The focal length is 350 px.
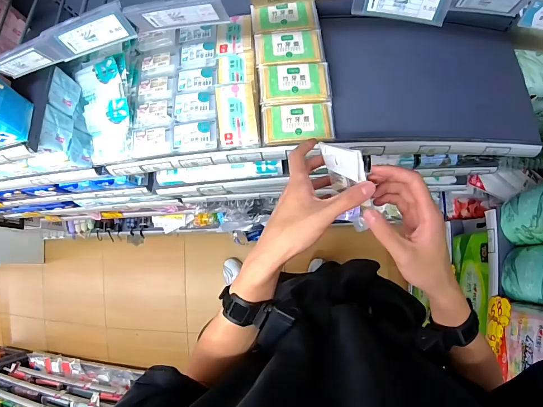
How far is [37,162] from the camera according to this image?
0.574 m

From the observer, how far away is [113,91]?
1.876 ft

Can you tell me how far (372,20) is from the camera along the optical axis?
0.604m

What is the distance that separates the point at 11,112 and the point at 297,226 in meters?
0.439

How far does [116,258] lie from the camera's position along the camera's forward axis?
1.672 m

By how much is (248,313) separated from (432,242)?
0.739 feet

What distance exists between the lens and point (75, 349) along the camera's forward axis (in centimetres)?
160.9

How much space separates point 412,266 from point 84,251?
1.792m

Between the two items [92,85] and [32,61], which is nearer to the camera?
[32,61]

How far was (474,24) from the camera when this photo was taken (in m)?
0.592

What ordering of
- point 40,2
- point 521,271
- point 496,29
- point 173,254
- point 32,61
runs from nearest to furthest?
point 32,61
point 40,2
point 496,29
point 521,271
point 173,254

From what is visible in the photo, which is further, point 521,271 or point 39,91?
point 521,271

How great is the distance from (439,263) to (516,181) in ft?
2.977

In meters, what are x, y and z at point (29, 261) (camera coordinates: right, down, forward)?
(-1.482, 0.332, 1.724)

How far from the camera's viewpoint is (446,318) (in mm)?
351

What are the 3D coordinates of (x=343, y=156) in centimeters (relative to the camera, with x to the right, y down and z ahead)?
(8.5, -5.6, 40.3)

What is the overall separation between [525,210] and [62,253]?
6.858 ft

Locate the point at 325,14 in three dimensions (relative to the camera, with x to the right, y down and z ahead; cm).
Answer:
(11.1, -36.7, 59.6)

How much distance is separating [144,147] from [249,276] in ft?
1.156

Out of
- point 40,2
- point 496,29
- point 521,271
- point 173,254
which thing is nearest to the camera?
point 40,2

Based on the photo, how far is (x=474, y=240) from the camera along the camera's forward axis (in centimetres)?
94.3

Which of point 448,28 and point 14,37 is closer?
point 14,37

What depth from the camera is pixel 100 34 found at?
9.83 inches
